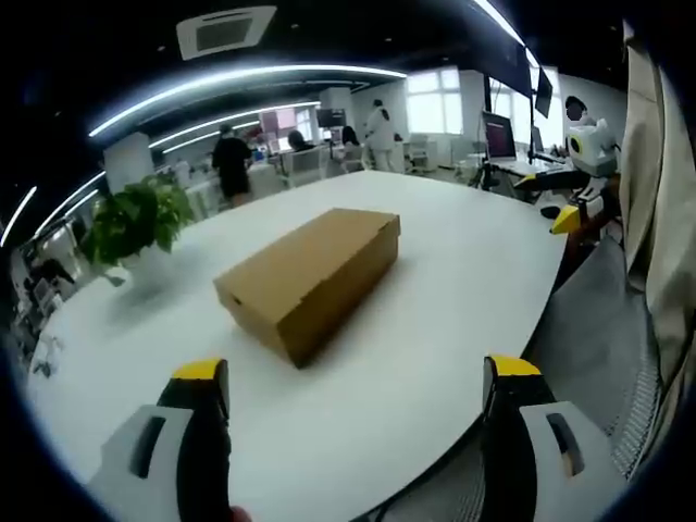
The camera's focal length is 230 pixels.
Q: need distance the surface at column 392, row 64 to the surface at column 334, row 349
Options: 5.4 ft | 10.5 ft | 20.3 ft | 39.3 ft
A: 20.3 ft
Q: The surface at column 323, row 125 — depth?
Options: 7.7 ft | 11.4 ft | 5.2 ft | 16.9 ft
A: 11.4 ft
Q: how far apart the surface at column 402, row 250 and the surface at column 351, row 309
Options: 0.7 ft | 0.2 ft | 1.1 ft | 0.4 ft
A: 0.7 ft
